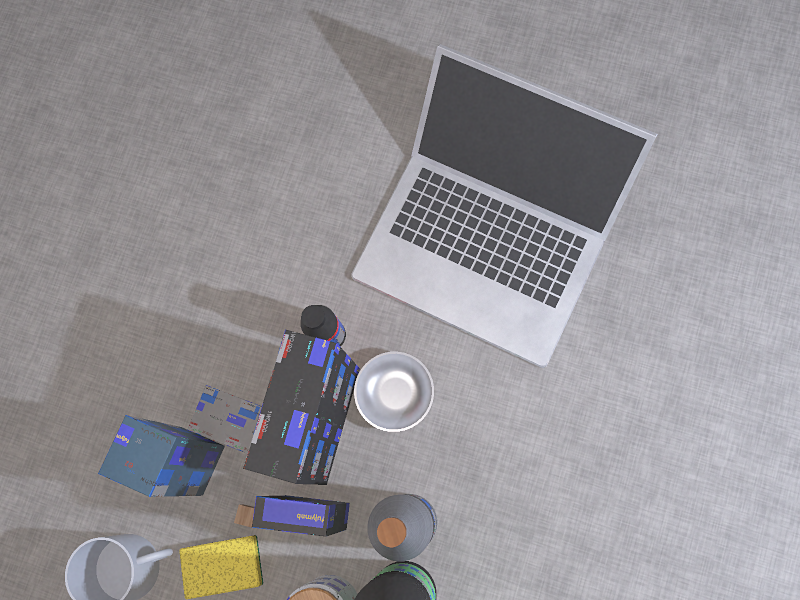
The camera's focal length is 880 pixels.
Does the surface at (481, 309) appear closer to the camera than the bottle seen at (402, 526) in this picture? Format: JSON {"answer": false}
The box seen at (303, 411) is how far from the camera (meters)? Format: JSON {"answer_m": 1.03}
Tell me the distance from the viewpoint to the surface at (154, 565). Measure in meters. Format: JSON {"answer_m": 1.21}
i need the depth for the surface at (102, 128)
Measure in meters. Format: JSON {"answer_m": 1.38}
